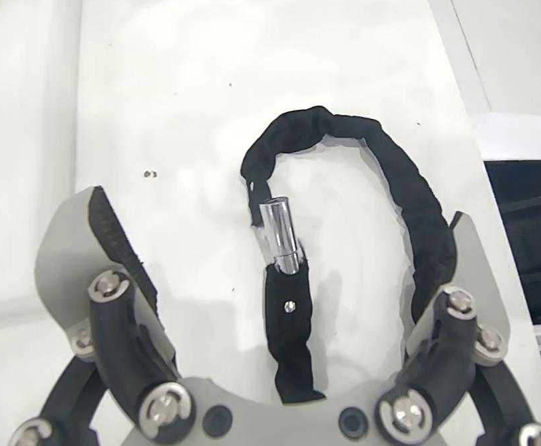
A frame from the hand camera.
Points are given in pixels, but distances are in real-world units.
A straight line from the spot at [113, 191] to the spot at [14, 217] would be 6.2cm long.
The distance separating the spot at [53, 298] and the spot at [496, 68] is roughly 162.0cm.
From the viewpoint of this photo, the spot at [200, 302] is 21.4cm away.
